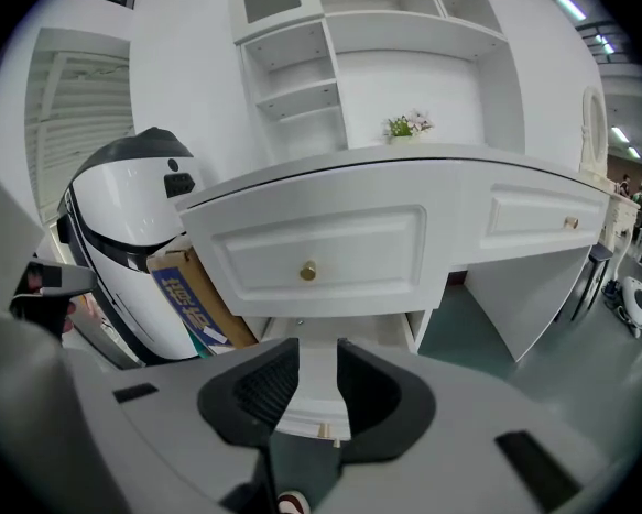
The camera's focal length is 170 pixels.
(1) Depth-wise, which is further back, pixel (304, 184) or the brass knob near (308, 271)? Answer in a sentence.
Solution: The brass knob near (308, 271) is further away.
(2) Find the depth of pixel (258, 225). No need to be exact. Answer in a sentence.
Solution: It's 8 inches away.
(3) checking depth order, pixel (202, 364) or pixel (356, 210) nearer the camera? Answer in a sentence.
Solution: Pixel (202, 364) is nearer the lens.
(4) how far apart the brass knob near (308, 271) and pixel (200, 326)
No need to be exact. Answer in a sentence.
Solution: I get 13 inches.
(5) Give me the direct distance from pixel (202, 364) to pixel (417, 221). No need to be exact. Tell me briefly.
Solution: Straight line: 9 inches.
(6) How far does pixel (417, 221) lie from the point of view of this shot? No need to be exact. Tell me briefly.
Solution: About 7 inches.
